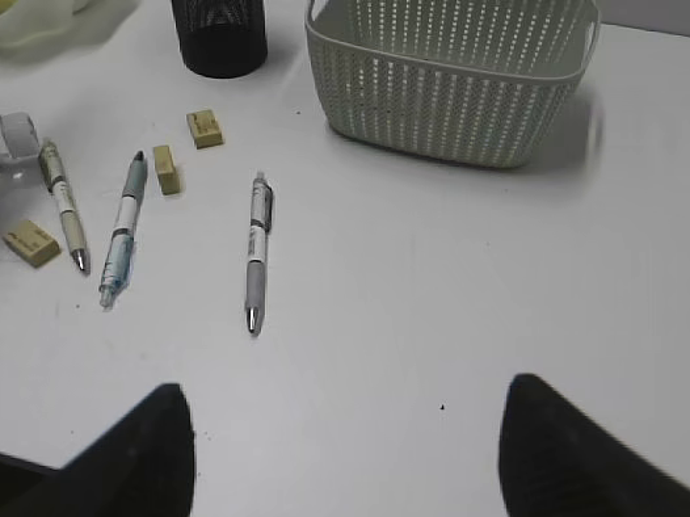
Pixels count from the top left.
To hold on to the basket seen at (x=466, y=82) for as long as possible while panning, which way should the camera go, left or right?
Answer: Right
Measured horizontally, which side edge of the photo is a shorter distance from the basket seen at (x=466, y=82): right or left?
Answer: Right
